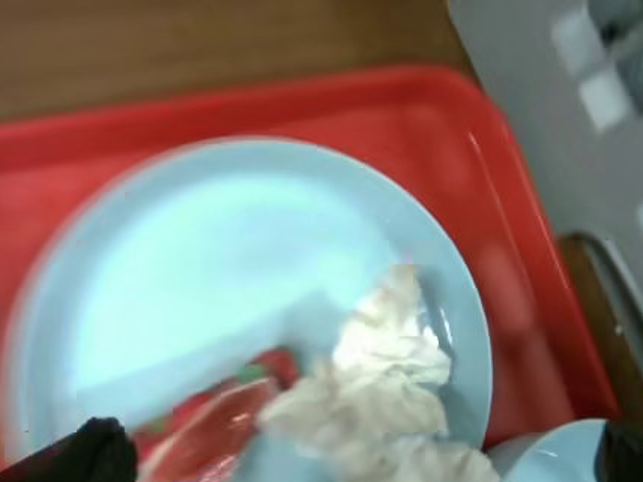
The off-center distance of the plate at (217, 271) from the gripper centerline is 63 mm to the left.
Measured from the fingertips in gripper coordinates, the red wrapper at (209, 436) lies 56 mm to the left, 59 mm down and 61 mm forward.
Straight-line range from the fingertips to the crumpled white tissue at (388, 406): 103 mm.
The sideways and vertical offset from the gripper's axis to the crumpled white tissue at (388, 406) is 10 mm to the right and 63 mm down.
